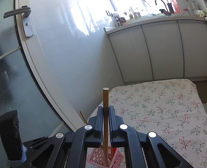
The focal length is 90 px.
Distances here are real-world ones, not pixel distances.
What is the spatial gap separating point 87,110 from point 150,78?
0.821m

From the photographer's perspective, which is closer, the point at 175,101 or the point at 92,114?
the point at 175,101

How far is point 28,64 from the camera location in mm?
258

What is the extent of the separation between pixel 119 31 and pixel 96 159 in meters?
1.089

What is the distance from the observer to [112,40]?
99.8 cm

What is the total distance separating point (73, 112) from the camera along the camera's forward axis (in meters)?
0.418

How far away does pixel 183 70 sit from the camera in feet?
2.466

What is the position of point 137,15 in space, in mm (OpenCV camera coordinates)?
(541, -1113, 1123)

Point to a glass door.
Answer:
(18, 74)

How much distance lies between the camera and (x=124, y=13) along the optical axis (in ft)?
3.930

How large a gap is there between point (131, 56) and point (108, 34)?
0.370 metres

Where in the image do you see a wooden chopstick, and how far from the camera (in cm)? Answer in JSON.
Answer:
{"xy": [105, 102], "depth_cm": 11.6}

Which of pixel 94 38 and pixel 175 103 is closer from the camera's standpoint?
pixel 175 103

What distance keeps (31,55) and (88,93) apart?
1.647 feet

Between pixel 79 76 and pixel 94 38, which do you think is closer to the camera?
pixel 79 76

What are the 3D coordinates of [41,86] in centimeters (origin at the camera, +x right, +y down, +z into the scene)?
(-23.6, 1.0, 29.8)

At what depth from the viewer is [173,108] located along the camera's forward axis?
342 mm

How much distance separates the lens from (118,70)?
1151 millimetres

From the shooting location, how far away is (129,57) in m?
1.022
